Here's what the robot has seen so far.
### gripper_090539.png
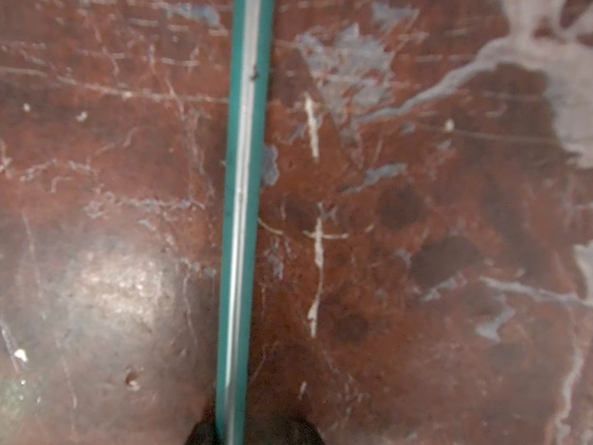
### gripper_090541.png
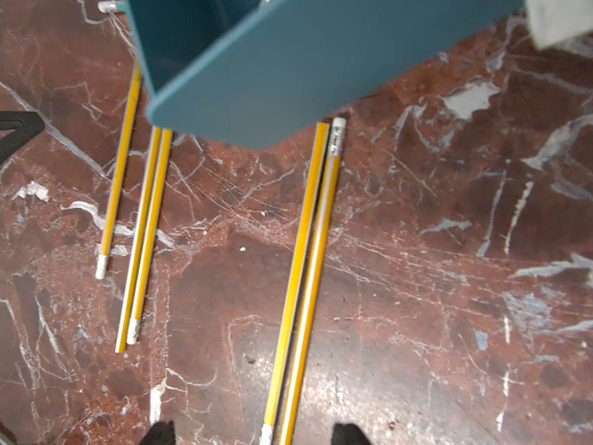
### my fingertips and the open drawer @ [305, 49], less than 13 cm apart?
Yep

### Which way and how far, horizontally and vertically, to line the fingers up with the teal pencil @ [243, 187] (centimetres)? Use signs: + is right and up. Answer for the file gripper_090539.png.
(-0.3, 6.1)

